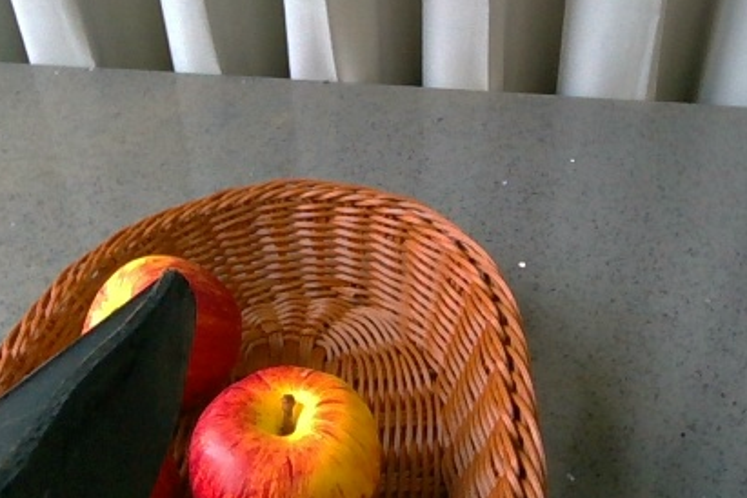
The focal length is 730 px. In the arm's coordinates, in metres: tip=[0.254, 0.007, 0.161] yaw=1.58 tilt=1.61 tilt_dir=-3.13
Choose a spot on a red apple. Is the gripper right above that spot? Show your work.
Red apple: pixel (284, 448)
Going straight down, the gripper lands: below the picture
Gap right in the picture: about -0.052 m
Gap up in the picture: about 0.099 m
Picture right, in the arm's axes = (cos(yaw), sin(yaw)) = (cos(1.58), sin(1.58)) = (-0.009, 1.000)
Picture up, in the arm's axes = (-sin(yaw), cos(yaw)) = (-1.000, -0.009)
Move = gap right * picture right + gap up * picture up = -0.052 * (-0.009, 1.000) + 0.099 * (-1.000, -0.009) = (-0.099, -0.053) m
Goal = tip + move = (0.254, 0.007) + (-0.099, -0.053) = (0.155, -0.046) m
Length of the move = sqrt((-0.099)^2 + (-0.053)^2) = 0.112 m
Lined up (within 0.02 m)? 0.112 >= 0.02, so no
